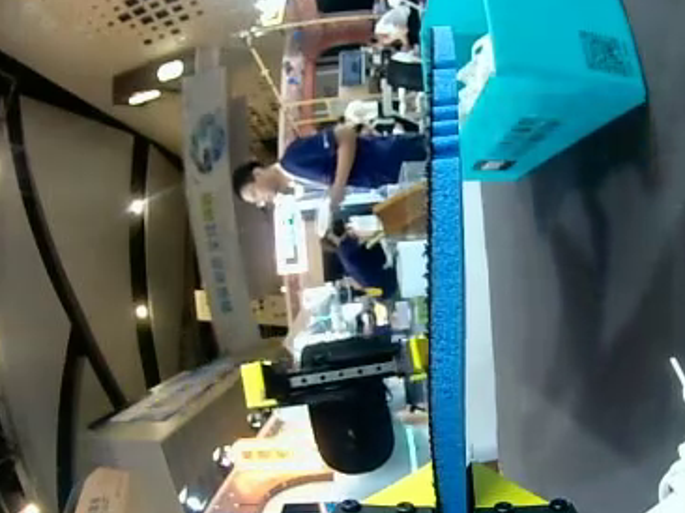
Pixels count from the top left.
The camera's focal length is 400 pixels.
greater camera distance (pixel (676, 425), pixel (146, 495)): pixel (146, 495)
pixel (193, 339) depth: 7.4 m
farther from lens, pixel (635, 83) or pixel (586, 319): pixel (586, 319)
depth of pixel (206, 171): 6.6 m
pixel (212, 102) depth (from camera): 6.1 m
